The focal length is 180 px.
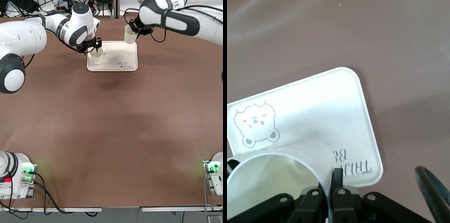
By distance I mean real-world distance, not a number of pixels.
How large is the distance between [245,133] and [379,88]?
0.984 feet

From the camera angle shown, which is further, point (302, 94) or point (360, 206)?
point (302, 94)

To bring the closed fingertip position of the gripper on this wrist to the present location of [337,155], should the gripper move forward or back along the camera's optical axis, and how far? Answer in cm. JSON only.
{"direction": "forward", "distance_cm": 18.4}

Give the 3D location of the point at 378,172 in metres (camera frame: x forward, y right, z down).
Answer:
(0.329, 0.074, 0.112)

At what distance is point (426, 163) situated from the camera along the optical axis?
0.310 meters

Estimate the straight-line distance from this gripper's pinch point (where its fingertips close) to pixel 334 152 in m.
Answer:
0.186

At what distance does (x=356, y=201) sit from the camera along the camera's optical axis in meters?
0.113

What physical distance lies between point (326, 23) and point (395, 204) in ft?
1.029

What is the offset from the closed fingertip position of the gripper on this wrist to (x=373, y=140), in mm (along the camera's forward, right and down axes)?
(163, 70, -7)

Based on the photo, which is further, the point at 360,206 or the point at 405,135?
the point at 405,135

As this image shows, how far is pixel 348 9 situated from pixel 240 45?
0.232 m

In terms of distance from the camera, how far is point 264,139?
385 millimetres

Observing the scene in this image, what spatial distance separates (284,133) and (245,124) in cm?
9.7

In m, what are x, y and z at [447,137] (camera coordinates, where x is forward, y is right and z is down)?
(0.298, 0.185, 0.044)

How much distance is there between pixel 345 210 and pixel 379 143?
24.7 centimetres

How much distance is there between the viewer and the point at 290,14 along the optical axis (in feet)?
1.116

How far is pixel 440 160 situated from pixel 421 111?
0.093m

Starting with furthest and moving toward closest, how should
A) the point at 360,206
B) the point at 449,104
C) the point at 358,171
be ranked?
the point at 358,171 > the point at 449,104 > the point at 360,206

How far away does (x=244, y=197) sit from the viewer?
0.145 metres

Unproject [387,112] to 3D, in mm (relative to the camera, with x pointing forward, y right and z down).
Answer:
(318, 87, 2)

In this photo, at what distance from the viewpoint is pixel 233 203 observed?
0.447 ft

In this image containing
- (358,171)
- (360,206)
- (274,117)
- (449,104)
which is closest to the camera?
(360,206)

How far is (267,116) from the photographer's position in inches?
14.81

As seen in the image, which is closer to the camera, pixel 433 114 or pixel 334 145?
pixel 433 114

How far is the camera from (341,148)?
344 millimetres

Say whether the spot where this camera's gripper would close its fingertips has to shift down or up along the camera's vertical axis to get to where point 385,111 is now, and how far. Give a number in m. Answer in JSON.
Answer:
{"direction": "up", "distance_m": 0.060}

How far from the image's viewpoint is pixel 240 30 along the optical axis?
0.371 metres
